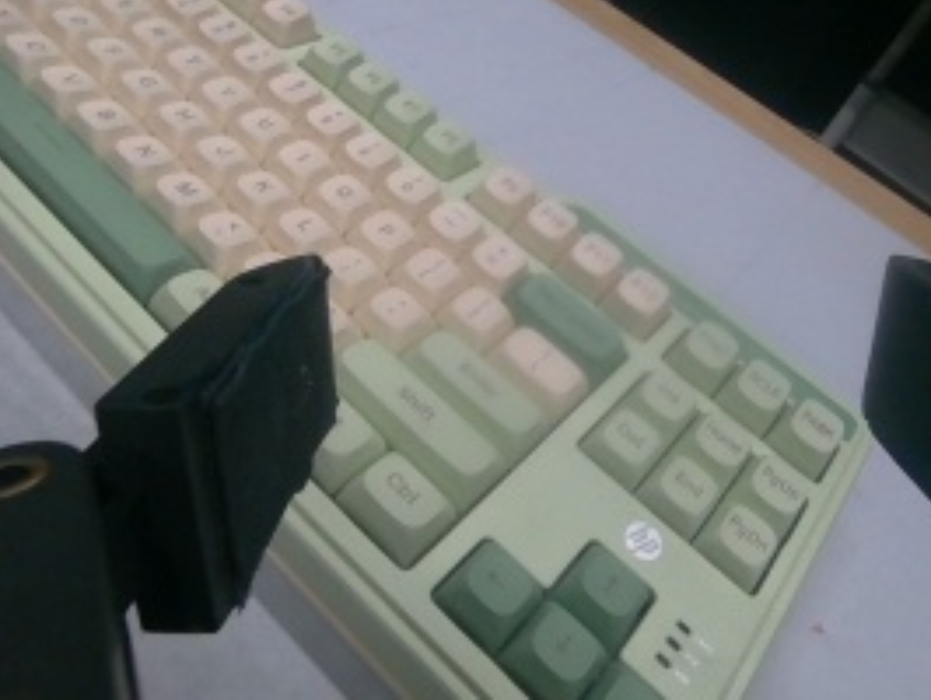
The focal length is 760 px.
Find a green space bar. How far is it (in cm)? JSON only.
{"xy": [92, 201], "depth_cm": 19.6}
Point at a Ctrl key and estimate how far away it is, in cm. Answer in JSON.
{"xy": [397, 505], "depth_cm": 16.6}
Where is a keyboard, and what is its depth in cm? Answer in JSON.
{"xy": [554, 526], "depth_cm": 18.3}
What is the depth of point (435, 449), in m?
0.178
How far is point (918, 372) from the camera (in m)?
0.088
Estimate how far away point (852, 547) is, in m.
0.243
